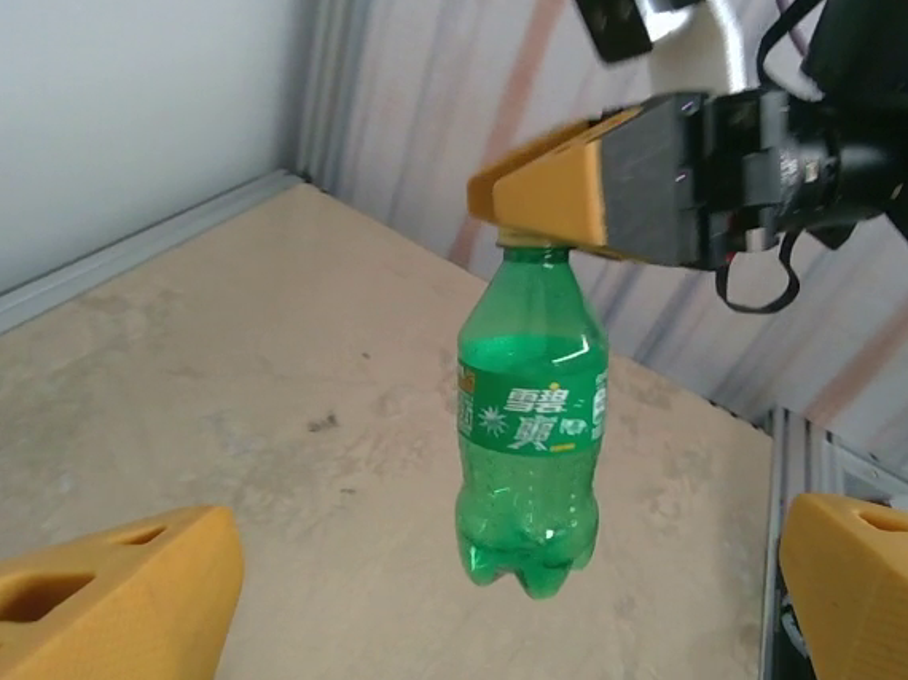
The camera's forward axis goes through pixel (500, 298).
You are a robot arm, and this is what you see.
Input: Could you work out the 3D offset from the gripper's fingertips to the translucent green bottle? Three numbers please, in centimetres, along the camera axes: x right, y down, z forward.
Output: [1.1, -1.5, 13.8]
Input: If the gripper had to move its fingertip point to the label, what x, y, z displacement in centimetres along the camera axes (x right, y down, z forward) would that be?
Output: [0.2, 0.9, 13.9]
